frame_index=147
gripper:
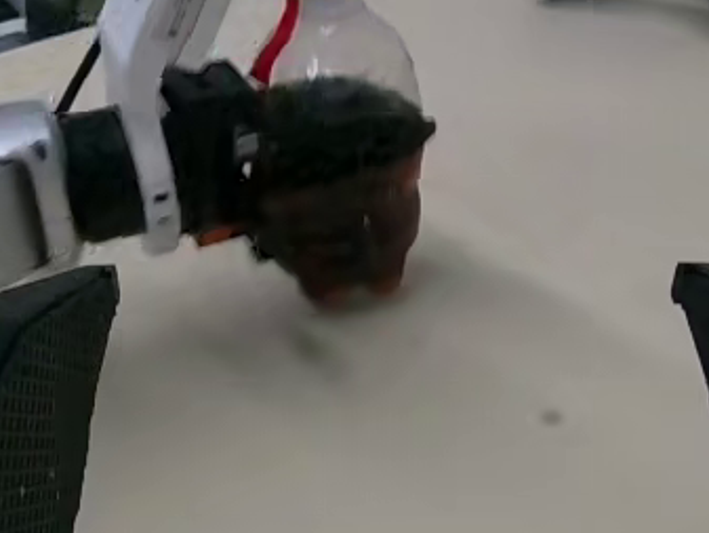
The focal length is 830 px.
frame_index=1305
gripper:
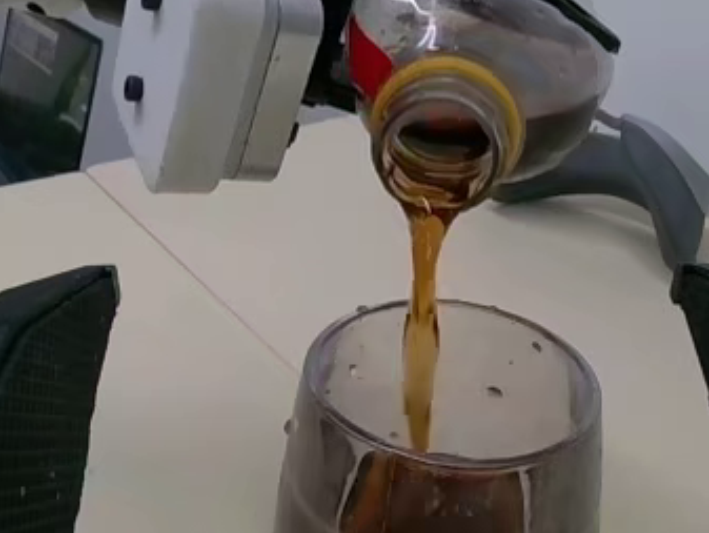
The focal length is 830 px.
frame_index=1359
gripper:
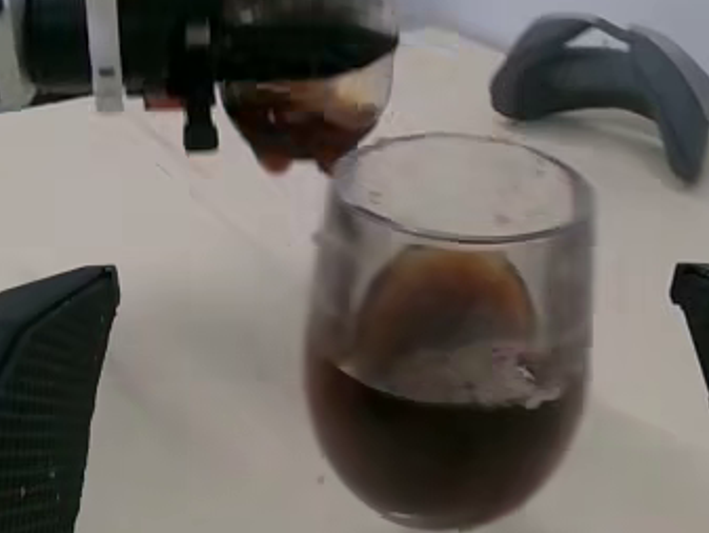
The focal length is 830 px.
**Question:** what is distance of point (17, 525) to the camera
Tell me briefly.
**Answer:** Point (17, 525) is at a depth of 72 mm.

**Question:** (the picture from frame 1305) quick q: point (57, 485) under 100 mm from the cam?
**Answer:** yes

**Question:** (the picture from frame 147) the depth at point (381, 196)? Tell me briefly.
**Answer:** The distance between the lens and point (381, 196) is 320 mm.

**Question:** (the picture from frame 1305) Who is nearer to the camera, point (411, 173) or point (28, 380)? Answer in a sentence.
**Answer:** Comparing point (411, 173) and point (28, 380), the smaller distance from the camera belongs to point (28, 380).

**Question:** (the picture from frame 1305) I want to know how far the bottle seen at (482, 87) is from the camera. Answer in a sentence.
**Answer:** The camera sees the bottle seen at (482, 87) at a depth of 164 mm.

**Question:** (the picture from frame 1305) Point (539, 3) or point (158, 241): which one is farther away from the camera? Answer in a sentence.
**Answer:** As for point (539, 3) and point (158, 241), the farther away is point (158, 241).

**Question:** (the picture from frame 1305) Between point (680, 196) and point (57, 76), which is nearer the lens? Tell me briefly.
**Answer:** Depth-wise, of point (57, 76) and point (680, 196), the nearer is point (680, 196).

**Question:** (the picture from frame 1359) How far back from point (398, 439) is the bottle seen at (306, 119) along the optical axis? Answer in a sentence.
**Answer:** The distance from the camera to the bottle seen at (306, 119) minus the distance to point (398, 439) comes out to 135 mm.

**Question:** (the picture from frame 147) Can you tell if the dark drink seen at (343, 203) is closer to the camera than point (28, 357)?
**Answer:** no

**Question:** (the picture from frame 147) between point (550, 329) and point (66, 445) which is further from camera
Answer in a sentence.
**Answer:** Of the two, point (550, 329) and point (66, 445), the farther is point (550, 329).

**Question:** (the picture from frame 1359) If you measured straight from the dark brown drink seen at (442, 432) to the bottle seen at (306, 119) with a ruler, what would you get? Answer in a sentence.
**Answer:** The distance of the dark brown drink seen at (442, 432) from the bottle seen at (306, 119) is about 173 mm.

